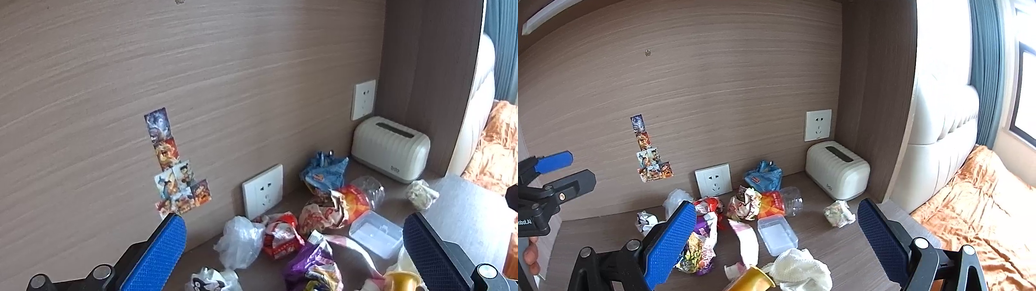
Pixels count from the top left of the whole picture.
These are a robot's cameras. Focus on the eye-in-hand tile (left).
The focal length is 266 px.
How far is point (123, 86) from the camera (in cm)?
23.5
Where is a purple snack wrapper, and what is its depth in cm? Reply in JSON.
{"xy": [313, 283], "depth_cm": 27.0}
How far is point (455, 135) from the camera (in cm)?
51.5
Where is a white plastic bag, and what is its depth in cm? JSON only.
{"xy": [240, 240], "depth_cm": 33.0}
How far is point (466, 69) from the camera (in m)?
0.449
